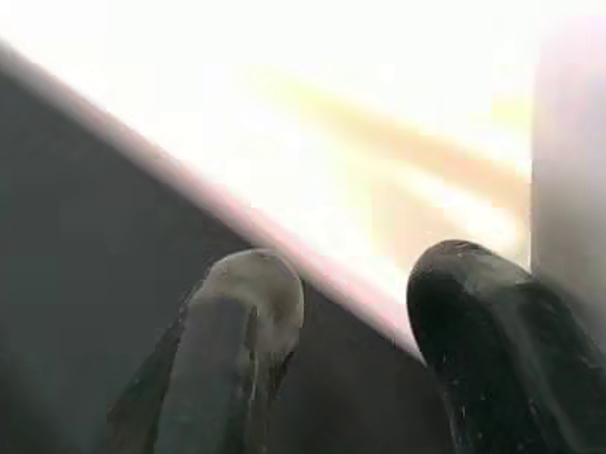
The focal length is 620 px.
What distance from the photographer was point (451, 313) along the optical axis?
82 millimetres

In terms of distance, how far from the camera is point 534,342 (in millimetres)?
66

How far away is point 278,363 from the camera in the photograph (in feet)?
0.26

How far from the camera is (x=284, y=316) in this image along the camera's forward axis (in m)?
0.09

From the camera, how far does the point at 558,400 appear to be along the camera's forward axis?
0.06 m

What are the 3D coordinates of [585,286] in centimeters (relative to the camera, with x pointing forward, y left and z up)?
(8.1, -3.8, -0.8)

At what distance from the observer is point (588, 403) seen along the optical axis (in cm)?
6.0

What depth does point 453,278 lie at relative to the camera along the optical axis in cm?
8.2

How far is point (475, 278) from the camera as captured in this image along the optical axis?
7.9cm

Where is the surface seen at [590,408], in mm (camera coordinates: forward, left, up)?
(60, -28, -18)

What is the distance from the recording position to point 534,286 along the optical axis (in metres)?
0.07
